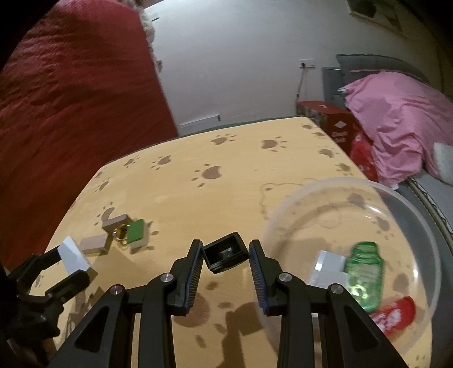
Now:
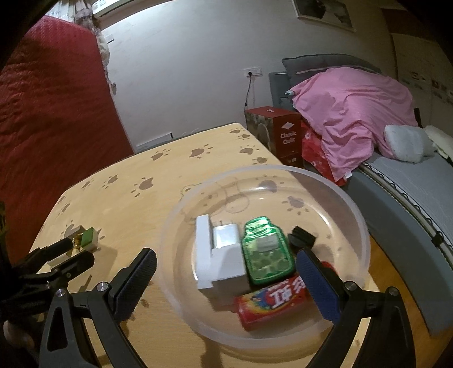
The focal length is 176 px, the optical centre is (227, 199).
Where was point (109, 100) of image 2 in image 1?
[155, 76]
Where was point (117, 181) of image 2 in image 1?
[171, 163]
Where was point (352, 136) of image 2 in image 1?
[404, 148]
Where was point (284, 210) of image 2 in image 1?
[374, 232]
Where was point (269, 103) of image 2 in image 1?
[320, 98]
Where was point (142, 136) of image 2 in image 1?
[188, 115]
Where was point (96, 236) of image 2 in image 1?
[147, 231]
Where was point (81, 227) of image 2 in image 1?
[126, 216]
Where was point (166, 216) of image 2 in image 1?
[245, 219]
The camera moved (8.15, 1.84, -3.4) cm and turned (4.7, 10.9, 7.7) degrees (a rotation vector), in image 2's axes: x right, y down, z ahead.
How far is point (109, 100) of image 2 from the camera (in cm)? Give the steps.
Same point in image 1: (155, 76)
Lens distortion: too large to triangulate
Depth ≈ 114.9 cm
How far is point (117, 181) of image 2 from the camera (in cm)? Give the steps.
Same point in image 1: (171, 163)
Lens distortion: too large to triangulate
Depth ≈ 40.5 cm
